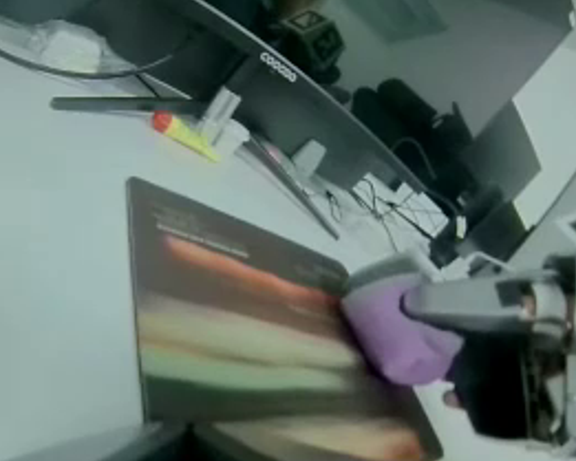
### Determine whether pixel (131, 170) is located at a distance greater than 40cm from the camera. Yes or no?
no

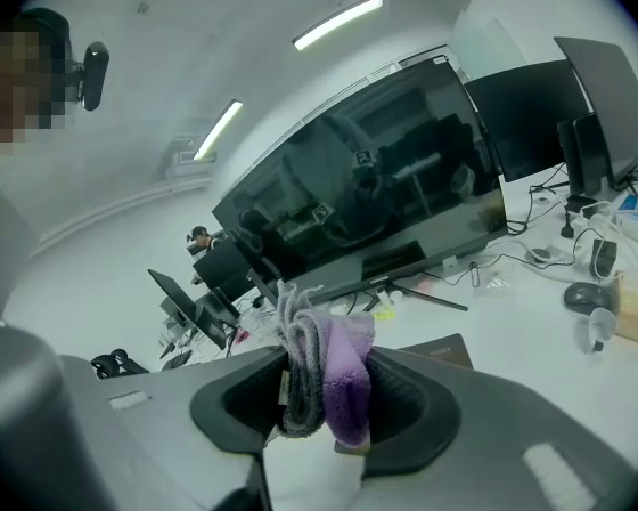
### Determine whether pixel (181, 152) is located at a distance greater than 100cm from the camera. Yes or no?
yes

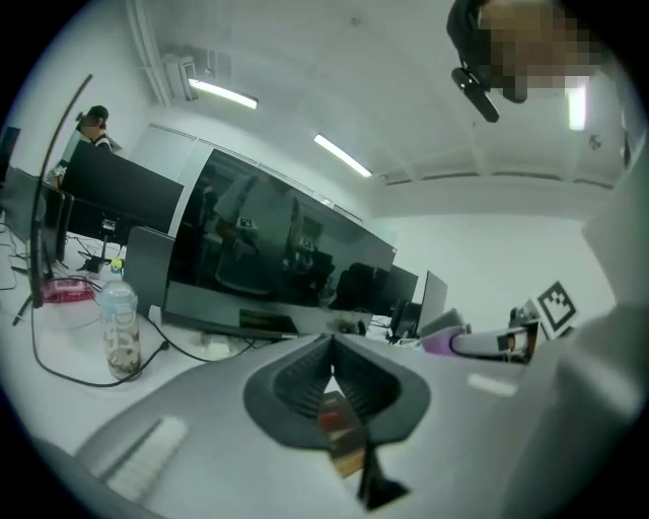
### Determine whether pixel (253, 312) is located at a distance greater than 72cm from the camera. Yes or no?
no

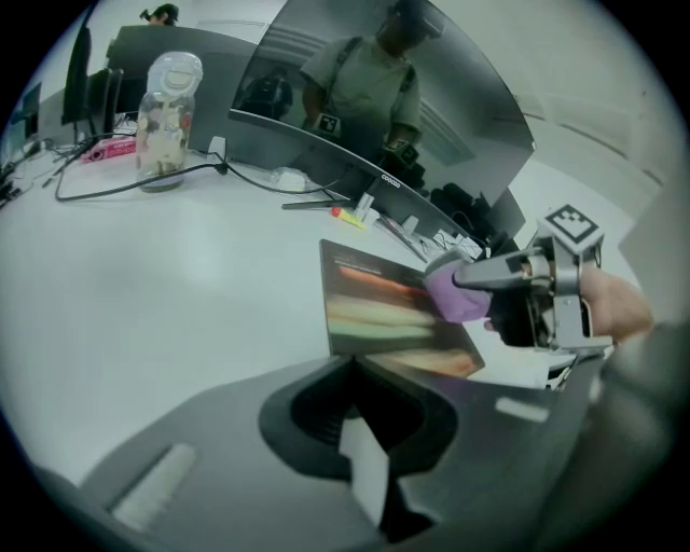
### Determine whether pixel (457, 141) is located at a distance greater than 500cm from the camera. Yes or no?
no

